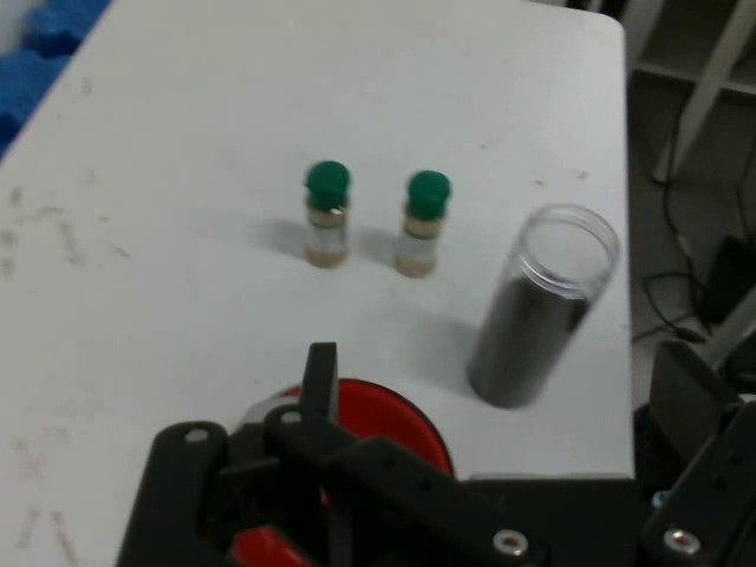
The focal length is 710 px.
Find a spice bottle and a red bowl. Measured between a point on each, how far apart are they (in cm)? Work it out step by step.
Spice bottle: pixel (429, 189), depth ~ 55.8 cm
Red bowl: pixel (371, 410), depth ~ 50.6 cm
Gap in the image plane ~ 17.0 cm
Depth gap = 55.8 - 50.6 = 5.2 cm
Distance = sqrt(gap in the image plane**2 + depth gap**2) = sqrt(17.0**2 + 5.2**2) = 17.8 cm
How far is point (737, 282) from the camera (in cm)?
129.8
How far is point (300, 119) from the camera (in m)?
0.739
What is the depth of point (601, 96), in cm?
78.7
